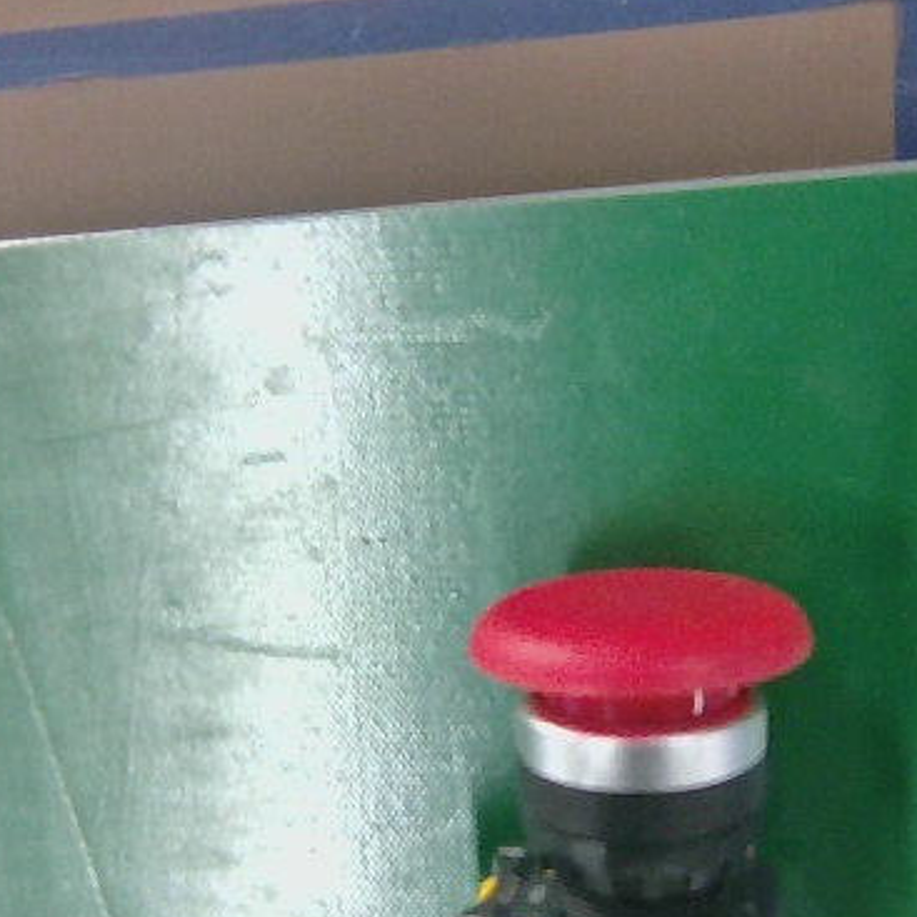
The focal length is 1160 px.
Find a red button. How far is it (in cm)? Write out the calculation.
Location: (633, 648)
Edges: (470, 650), (810, 650)
Size in pixels = 810 − 470 = 340 px
Real size ≈ 4.0 cm
Depth = focal length × real size / size in pixels = 1160 × 4.0 / 340 = 13.6 cm
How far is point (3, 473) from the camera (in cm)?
16.2
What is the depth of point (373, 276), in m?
0.148
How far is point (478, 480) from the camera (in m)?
0.152
